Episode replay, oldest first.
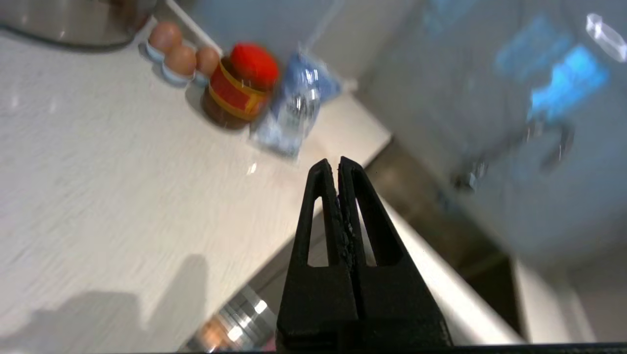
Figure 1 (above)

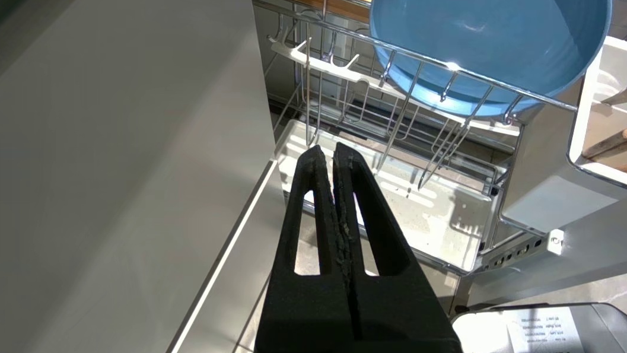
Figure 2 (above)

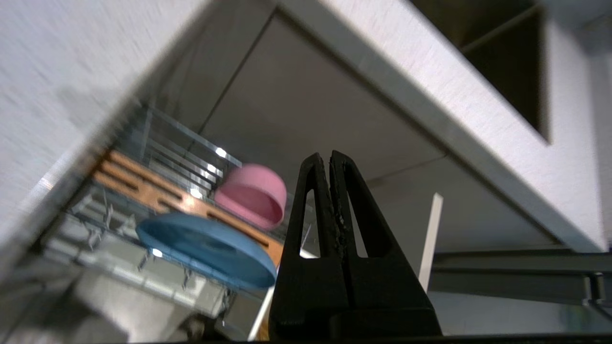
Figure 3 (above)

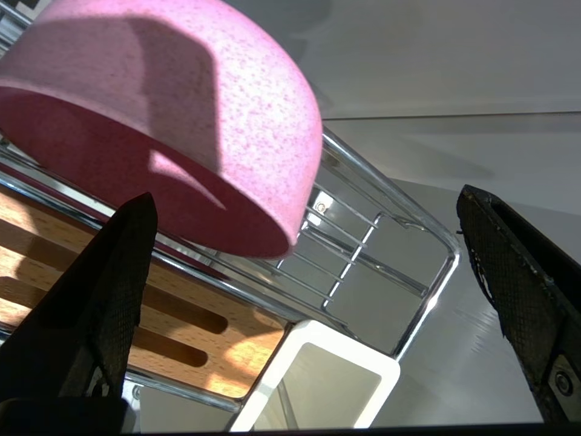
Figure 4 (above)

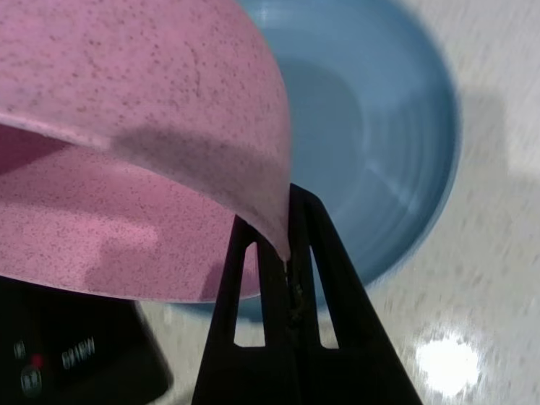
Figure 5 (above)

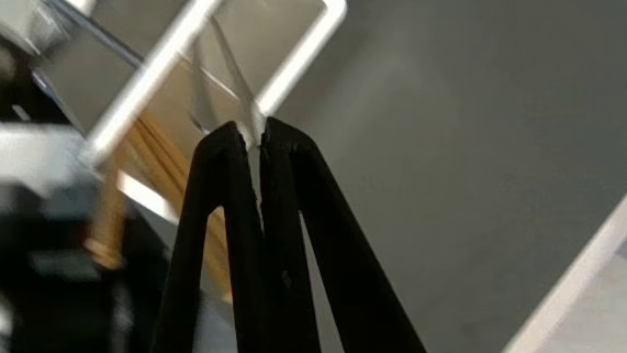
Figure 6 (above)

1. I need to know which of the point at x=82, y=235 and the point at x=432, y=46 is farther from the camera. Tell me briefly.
That's the point at x=82, y=235.
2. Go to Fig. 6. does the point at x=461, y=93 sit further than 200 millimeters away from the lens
Yes.
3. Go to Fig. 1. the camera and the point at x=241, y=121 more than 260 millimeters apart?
Yes.
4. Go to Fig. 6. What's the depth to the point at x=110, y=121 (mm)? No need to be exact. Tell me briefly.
Somewhere near 375 millimeters.
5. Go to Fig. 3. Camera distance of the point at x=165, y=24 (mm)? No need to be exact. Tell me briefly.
That's 207 millimeters.
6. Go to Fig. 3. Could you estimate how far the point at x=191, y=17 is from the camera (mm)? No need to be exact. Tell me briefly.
I'd estimate 216 millimeters.
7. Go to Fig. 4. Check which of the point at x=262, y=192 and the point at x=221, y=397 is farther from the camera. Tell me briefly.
The point at x=221, y=397.
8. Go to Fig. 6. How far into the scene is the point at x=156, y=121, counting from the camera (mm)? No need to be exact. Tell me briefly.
Around 434 millimeters.
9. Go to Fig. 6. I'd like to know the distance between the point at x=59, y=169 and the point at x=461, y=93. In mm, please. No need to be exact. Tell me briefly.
About 485 millimeters.
